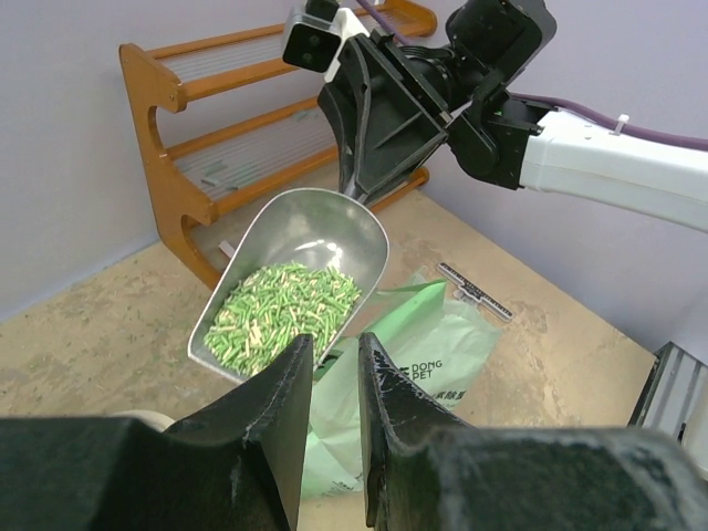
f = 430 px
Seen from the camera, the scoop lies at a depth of 277 mm.
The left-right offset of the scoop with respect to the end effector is 21 mm to the left.
